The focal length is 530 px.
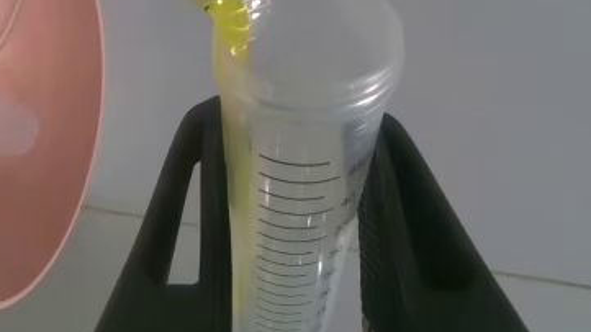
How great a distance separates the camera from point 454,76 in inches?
13.50

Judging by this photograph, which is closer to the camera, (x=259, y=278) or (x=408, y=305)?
(x=408, y=305)

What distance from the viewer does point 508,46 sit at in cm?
33.0

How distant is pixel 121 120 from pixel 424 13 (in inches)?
8.36

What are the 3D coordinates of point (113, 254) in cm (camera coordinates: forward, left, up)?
(44.9, 15.7, -7.6)

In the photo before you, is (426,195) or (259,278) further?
(259,278)

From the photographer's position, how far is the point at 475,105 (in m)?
0.356

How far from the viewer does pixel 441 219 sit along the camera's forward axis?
0.091 meters

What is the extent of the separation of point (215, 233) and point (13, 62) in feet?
0.663

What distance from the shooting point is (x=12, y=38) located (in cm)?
23.3

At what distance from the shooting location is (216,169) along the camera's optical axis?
0.342 feet

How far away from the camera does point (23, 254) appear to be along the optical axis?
8.85 inches

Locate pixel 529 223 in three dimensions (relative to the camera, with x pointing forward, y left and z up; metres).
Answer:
(0.420, -0.175, -0.043)

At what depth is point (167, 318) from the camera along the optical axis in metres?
0.074

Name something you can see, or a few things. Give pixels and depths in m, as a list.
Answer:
- tube (298,195): 0.112 m

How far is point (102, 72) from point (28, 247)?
92 mm

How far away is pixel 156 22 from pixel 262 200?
242mm

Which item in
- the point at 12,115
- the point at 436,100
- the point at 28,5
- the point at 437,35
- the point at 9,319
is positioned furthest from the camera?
the point at 9,319
